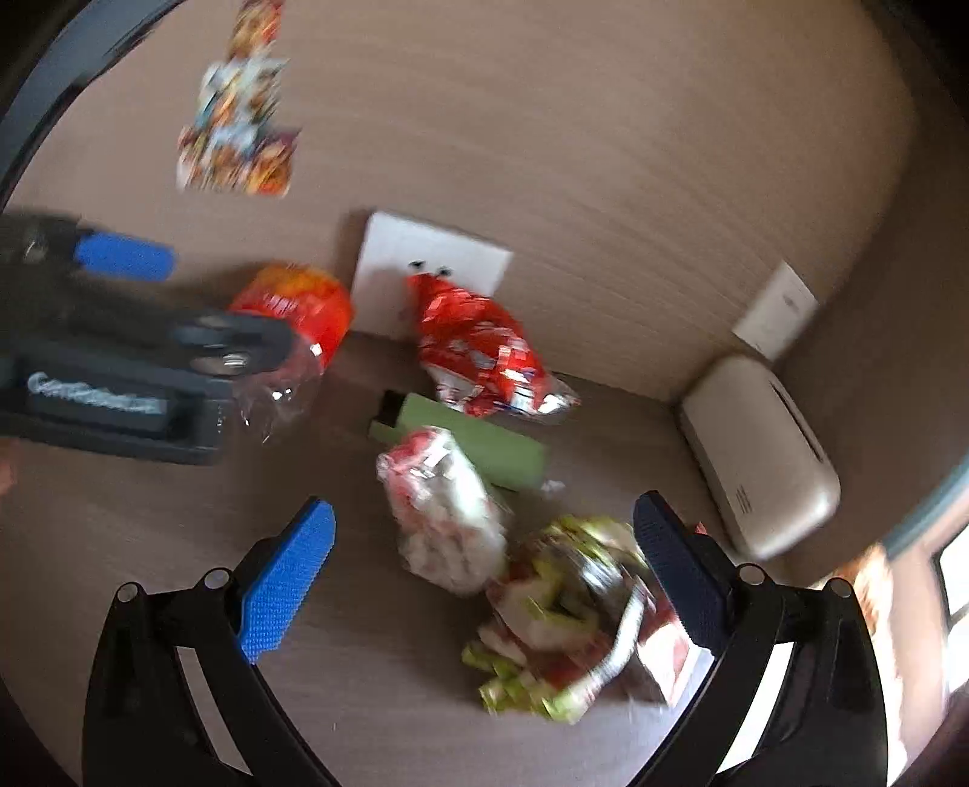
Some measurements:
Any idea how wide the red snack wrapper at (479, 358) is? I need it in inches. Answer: 2.3
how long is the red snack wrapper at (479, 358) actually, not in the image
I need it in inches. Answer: 3.9
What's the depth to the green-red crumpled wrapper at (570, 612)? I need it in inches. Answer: 4.1
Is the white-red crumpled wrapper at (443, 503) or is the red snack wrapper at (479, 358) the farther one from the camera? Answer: red snack wrapper
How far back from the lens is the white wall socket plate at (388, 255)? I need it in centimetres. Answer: 19.6
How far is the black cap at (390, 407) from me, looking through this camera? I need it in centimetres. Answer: 17.9
